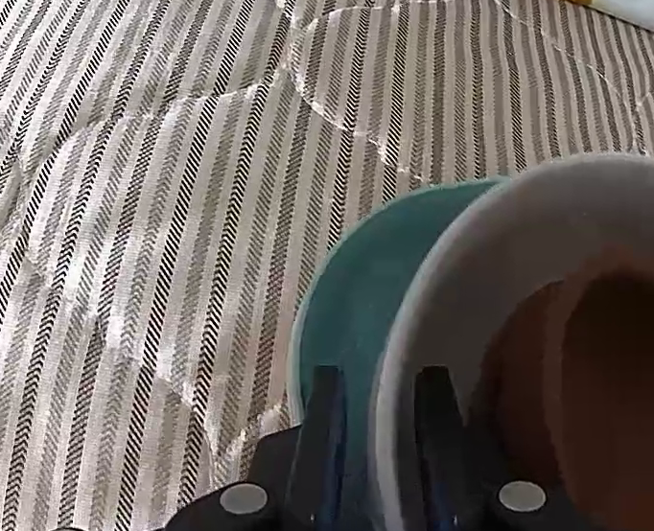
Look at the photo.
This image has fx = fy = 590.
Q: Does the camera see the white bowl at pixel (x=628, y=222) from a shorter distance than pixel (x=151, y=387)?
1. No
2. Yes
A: 2
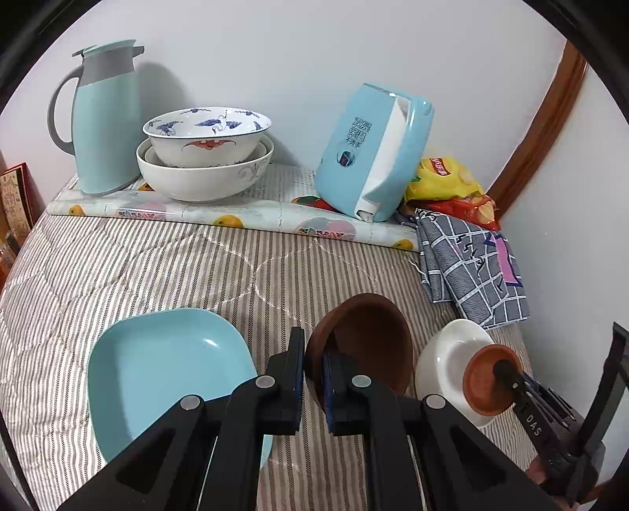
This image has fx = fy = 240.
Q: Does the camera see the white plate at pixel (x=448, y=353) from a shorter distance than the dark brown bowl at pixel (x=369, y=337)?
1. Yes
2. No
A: 2
